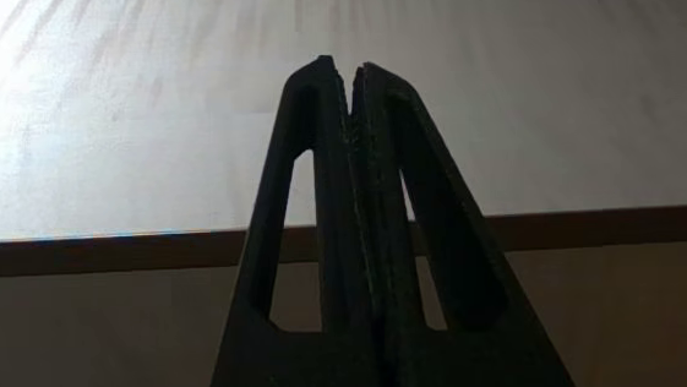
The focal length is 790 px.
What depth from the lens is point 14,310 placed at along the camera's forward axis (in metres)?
0.301

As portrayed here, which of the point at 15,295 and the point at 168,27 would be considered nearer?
the point at 15,295

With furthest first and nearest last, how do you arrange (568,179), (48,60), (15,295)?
(48,60)
(568,179)
(15,295)

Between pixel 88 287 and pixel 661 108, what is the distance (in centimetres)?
25.2

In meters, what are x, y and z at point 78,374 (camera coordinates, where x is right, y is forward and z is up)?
(-0.111, 0.332, -0.075)

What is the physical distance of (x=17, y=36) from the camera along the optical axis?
14.97 inches

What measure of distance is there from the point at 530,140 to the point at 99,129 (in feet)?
0.593

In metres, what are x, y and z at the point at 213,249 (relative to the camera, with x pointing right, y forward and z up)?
(-0.048, 0.292, -0.020)

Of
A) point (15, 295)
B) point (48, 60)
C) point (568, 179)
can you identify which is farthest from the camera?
point (48, 60)

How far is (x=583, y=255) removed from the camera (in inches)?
12.47

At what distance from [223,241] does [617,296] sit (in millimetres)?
165

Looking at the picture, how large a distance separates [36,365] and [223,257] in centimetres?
9.8

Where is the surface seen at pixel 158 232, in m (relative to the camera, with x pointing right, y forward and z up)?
(-0.068, 0.286, -0.014)

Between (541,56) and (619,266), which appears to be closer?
(619,266)

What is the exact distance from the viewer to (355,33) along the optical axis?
0.387 metres

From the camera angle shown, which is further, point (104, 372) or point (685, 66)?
point (685, 66)

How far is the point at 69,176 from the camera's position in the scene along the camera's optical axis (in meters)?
0.306

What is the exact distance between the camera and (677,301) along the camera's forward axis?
1.129ft

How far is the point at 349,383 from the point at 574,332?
0.289 metres

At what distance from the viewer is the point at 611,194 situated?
312mm

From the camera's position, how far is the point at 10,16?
1.293 feet

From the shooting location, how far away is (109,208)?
295 mm

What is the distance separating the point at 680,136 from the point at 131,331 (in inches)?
9.43
